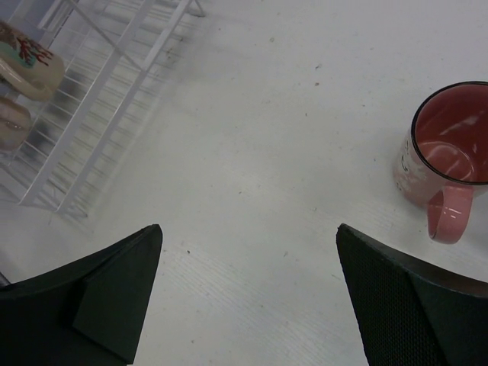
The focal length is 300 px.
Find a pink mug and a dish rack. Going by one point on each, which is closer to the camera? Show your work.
Pink mug: at (435, 148), depth ≈ 33.1 cm
Dish rack: at (70, 167), depth ≈ 50.9 cm
Depths: 33.1 < 50.9
Closer to the camera: pink mug
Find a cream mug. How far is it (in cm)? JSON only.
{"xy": [31, 69], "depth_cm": 45.9}
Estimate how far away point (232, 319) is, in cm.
36.6
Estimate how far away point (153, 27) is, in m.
0.533
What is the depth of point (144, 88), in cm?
50.4
